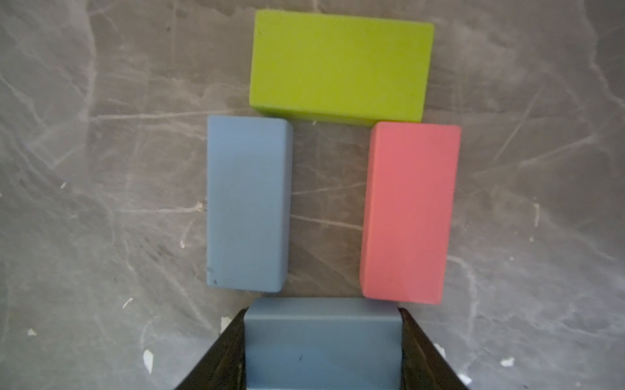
Packing a shelf left to right in the order shown in the photo, does the pink block near x=411, y=213 go in after or before the light blue block near x=248, y=203?
[A] after
[B] before
[A] after
Is it false or true that the pink block near x=411, y=213 lies on the side of the light blue block near x=248, y=203 opposite the left?
[A] false
[B] true
[B] true
